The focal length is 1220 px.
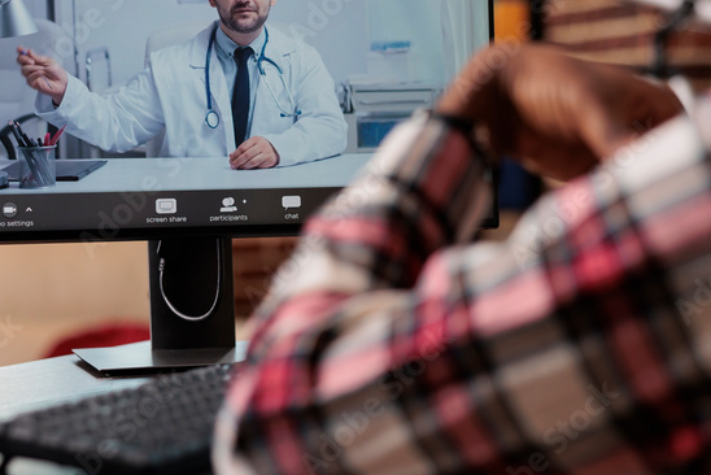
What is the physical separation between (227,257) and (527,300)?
2.78 ft

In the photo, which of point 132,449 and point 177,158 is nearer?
point 132,449

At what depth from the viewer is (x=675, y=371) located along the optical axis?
0.53 metres

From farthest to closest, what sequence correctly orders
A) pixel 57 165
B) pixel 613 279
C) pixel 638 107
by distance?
pixel 57 165 > pixel 638 107 > pixel 613 279

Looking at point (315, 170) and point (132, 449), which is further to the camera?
point (315, 170)

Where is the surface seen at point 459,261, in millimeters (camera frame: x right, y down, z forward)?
(50, 11, 579)

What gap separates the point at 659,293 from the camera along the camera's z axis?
1.72 feet

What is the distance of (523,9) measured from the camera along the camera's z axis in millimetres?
3519

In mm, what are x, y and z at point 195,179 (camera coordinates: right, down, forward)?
(-166, -60, 1288)

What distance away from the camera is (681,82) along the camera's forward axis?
276 centimetres

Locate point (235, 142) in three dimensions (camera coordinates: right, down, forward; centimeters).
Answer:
(-12, -10, 129)

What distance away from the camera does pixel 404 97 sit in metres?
1.32

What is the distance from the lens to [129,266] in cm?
327

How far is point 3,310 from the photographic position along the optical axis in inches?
127

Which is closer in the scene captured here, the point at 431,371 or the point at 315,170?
the point at 431,371

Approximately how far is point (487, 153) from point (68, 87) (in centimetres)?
68

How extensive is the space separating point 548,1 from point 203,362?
8.83 ft

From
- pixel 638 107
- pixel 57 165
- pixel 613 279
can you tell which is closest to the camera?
pixel 613 279

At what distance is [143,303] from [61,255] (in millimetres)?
247

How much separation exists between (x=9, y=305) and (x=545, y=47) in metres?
2.68

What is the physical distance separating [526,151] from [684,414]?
0.83 feet

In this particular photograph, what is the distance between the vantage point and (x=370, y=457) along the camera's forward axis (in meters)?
0.58

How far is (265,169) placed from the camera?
130 centimetres
